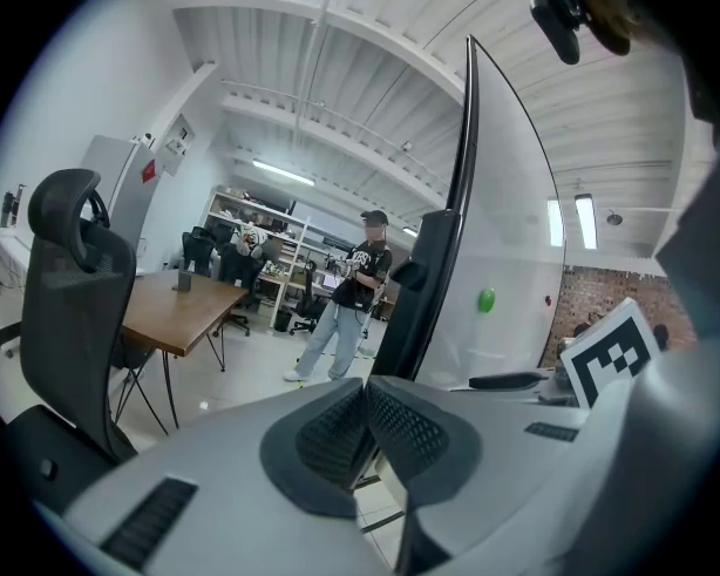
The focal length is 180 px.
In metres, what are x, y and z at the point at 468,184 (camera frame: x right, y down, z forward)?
(0.110, -0.106, 0.147)

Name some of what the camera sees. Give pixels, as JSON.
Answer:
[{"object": "person", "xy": [347, 307]}]

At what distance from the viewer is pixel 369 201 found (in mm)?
4184

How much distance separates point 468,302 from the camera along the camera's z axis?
17.8 centimetres

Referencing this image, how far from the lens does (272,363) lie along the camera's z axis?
69.97 inches

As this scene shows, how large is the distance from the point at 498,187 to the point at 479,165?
0.193 feet

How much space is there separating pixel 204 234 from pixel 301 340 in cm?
221.2

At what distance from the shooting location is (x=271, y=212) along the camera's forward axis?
338.3 cm

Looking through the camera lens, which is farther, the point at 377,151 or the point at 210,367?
the point at 377,151

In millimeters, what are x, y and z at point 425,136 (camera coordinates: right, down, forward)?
(818, -1947, 1772)

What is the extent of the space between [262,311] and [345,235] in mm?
2893

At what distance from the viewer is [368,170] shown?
2.94 metres

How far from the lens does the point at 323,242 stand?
14.935 ft

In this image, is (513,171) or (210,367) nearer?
(513,171)

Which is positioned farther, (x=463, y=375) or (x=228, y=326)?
(x=228, y=326)

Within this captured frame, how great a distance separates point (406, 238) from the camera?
4745 millimetres

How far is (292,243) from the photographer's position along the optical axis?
366.7 cm

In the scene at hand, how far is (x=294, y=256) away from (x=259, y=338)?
197.0cm
